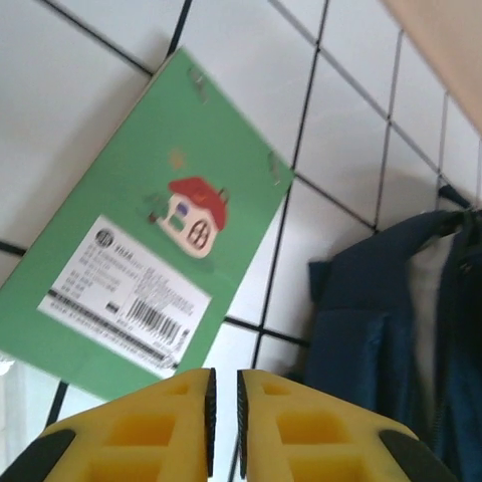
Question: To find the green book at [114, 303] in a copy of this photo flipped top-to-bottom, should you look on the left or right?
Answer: Left.

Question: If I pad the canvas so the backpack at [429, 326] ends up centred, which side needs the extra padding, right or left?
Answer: Right.

